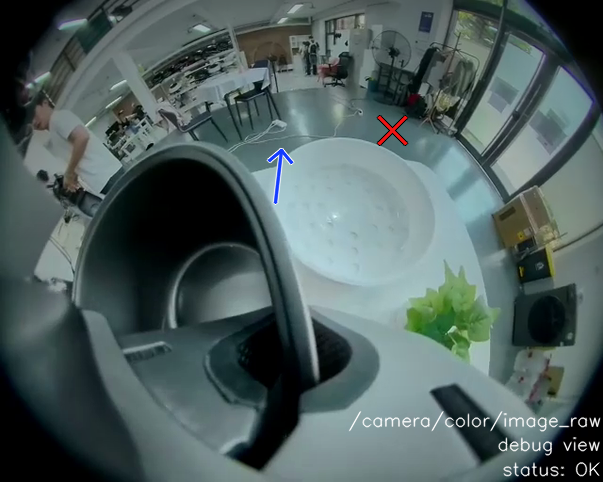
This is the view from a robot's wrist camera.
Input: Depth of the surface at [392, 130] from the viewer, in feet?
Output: 4.9 feet
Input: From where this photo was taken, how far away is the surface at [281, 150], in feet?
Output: 4.4 feet
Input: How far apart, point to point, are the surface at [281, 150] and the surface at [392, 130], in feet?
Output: 5.2 feet
